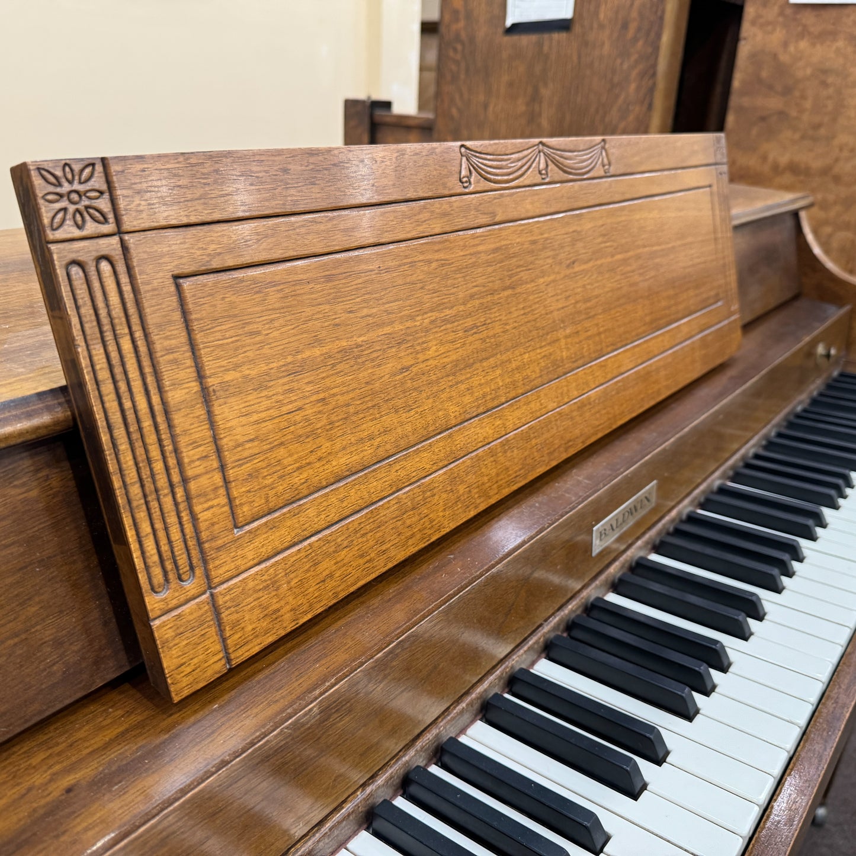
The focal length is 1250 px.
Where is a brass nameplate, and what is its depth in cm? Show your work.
Location: (622, 518)
Edges: (592, 546), (656, 487)
Span in pixels = sqrt((656 - 592)^2 + (546 - 487)^2) = 87 px
Actual span: about 5.2 cm
Depth = focal length * actual span / span in pixels = 1250 * 5.2 / 87 = 74.7 cm
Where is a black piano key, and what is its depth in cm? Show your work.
Location: (590, 715)
Edges: (512, 677), (667, 752)
Span in pixels = sqrt((667 - 512)^2 + (752 - 677)^2) = 172 px
Actual span: about 8.8 cm
Depth = focal length * actual span / span in pixels = 1250 * 8.8 / 172 = 64.0 cm
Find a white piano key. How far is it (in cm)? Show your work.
Location: (684, 788)
Edges: (515, 700), (754, 825)
Span in pixels = sqrt((754 - 515)^2 + (825 - 700)^2) = 270 px
Actual span: about 12.8 cm
Depth = focal length * actual span / span in pixels = 1250 * 12.8 / 270 = 59.3 cm
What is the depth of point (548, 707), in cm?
63.9
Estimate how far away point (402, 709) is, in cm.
57.8
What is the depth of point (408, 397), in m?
0.592
